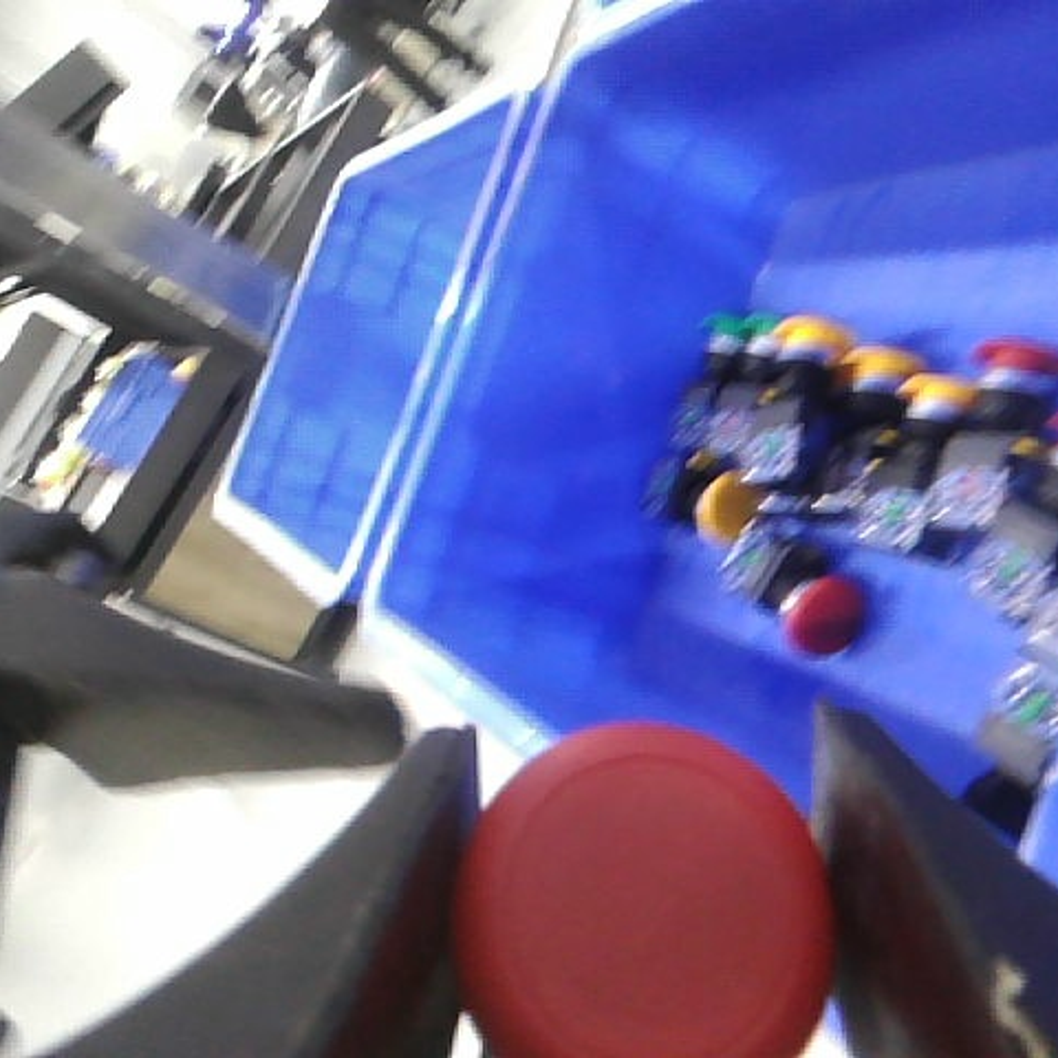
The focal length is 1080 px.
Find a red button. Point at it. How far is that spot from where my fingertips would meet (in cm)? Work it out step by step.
Where the fingertips would meet: pixel (653, 801), depth ≈ 11.7 cm
Red button: pixel (644, 913), depth ≈ 9.5 cm
Ahead = object depth - fingertip depth = 9.5 - 11.7 = -2.2 cm
Right of the fingertips ≈ -0.1 cm
Down from the fingertips ≈ 0.4 cm
Straight-line distance = sqrt(ahead^2 + right^2 + down^2) = sqrt((-2.2)^2 + (-0.1)^2 + 0.4^2) = 2.2 cm
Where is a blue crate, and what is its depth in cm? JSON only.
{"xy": [404, 230], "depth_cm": 97.9}
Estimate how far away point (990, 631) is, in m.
0.434
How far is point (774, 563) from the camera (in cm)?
51.1
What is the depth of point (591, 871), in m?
0.095
